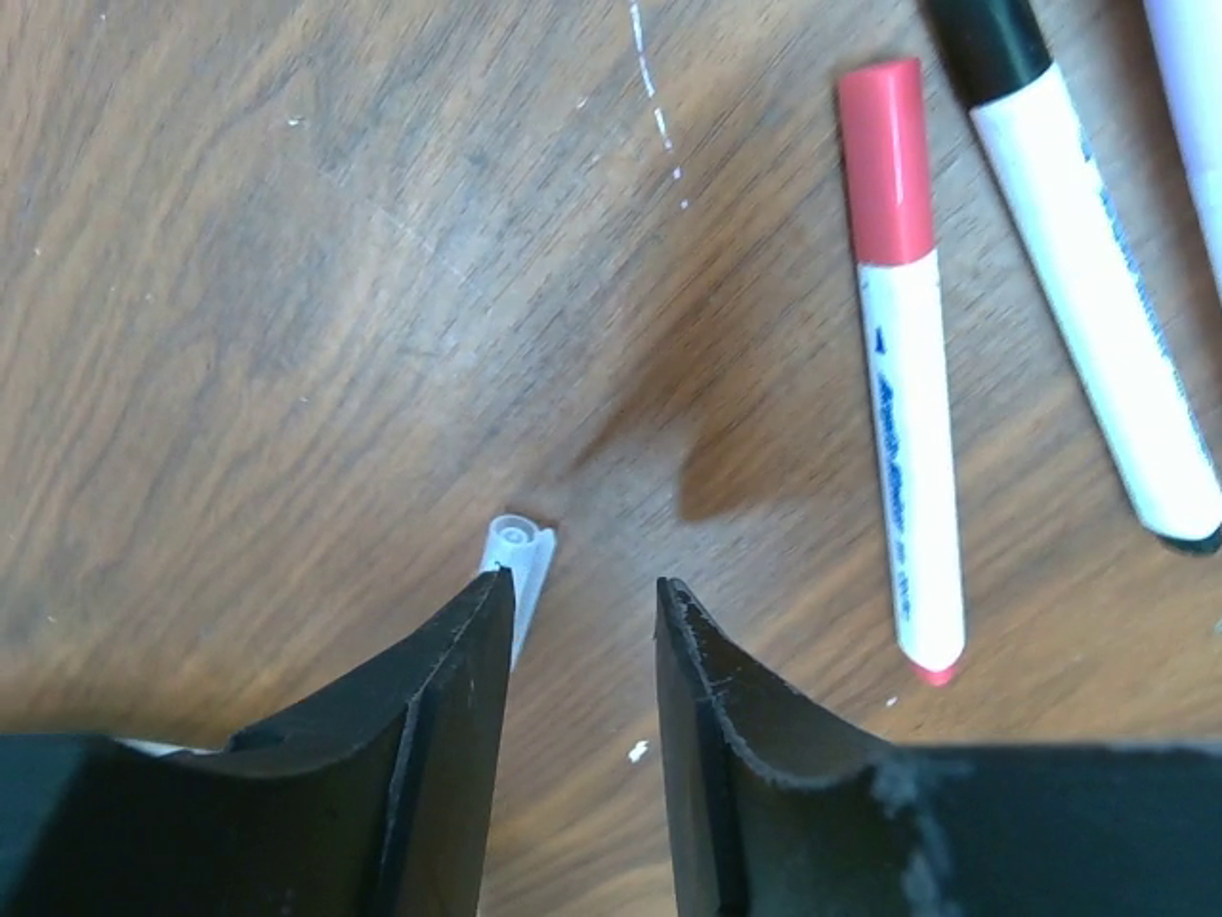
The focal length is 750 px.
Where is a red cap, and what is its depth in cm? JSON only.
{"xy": [881, 96], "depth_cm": 11.3}
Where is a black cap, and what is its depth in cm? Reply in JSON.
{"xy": [995, 52], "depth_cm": 10.7}
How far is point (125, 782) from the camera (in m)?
0.04
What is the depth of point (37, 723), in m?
0.24
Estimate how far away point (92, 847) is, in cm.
3.4
